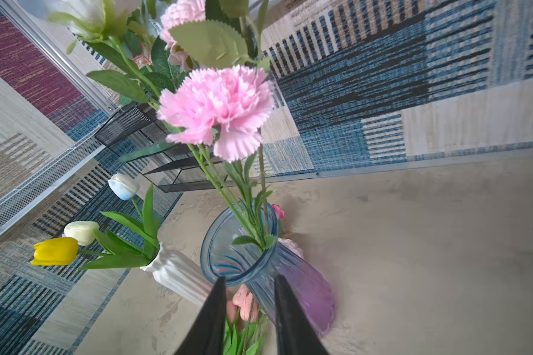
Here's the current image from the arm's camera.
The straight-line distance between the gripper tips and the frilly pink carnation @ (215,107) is 88 millimetres.
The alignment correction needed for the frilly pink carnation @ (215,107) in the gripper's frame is 20 millimetres left and 70 millimetres up.
